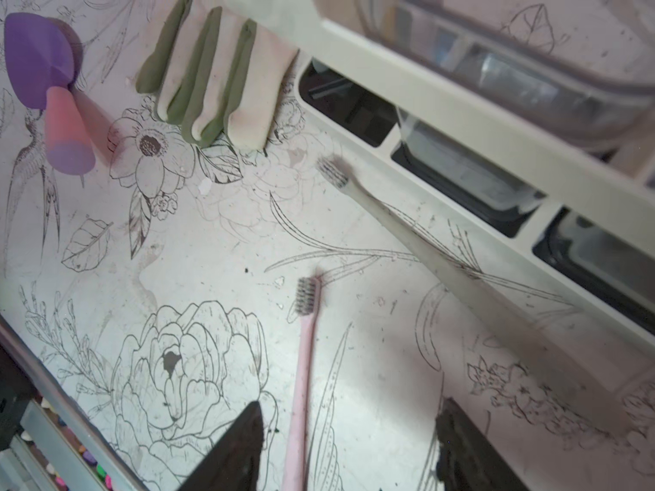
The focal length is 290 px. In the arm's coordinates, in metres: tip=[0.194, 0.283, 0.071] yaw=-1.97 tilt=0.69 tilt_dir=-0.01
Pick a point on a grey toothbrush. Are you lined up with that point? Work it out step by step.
Grey toothbrush: at (580, 392)
Going straight down, the gripper lands at: (388, 376)
Error right in the picture ≈ 0.083 m
Error up in the picture ≈ 0.000 m
Picture right, in the arm's axes = (cos(yaw), sin(yaw)) = (cos(-1.97), sin(-1.97)) = (-0.389, -0.921)
Picture up, in the arm's axes = (-sin(yaw), cos(yaw)) = (0.921, -0.389)
Move = error right × picture right + error up × picture up = 0.083 × (-0.389, -0.921) + 0.000 × (0.921, -0.389) = (-0.032, -0.076) m
Goal = tip + move = (0.194, 0.283) + (-0.032, -0.076) = (0.162, 0.207) m
Distance to move = √((-0.032)² + (-0.076)²) = 0.082 m
Lined up (within 0.02 m)? 0.082 ≥ 0.02, so no
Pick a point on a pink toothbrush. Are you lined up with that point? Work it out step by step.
Pink toothbrush: at (307, 300)
Going straight down, the gripper lands at: (388, 376)
Error right in the picture ≈ -0.042 m
Error up in the picture ≈ 0.037 m
Picture right, in the arm's axes = (cos(yaw), sin(yaw)) = (cos(-1.97), sin(-1.97)) = (-0.389, -0.921)
Picture up, in the arm's axes = (-sin(yaw), cos(yaw)) = (0.921, -0.389)
Move = error right × picture right + error up × picture up = -0.042 × (-0.389, -0.921) + 0.037 × (0.921, -0.389) = (0.050, 0.024) m
Goal = tip + move = (0.194, 0.283) + (0.050, 0.024) = (0.244, 0.307) m
Distance to move = √(0.050² + 0.024²) = 0.055 m
Lined up (within 0.02 m)? 0.055 ≥ 0.02, so no
